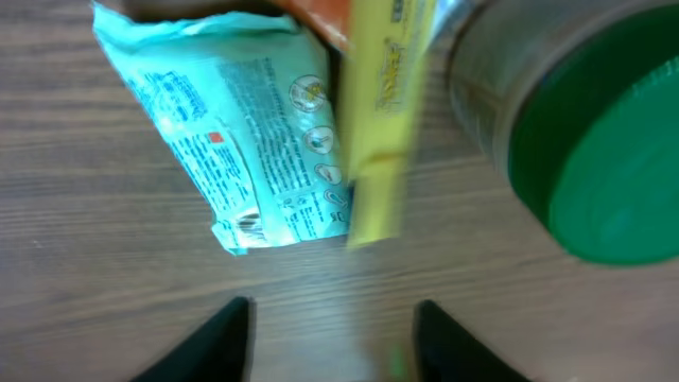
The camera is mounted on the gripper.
Q: What is the forward (approach-axis) distance from the jaw tips to the teal packet in mm?
A: 55 millimetres.
Q: To line the hand up with the teal packet, how far left or right, and how far up or down in mm?
A: 40 millimetres to the left, then 58 millimetres up.
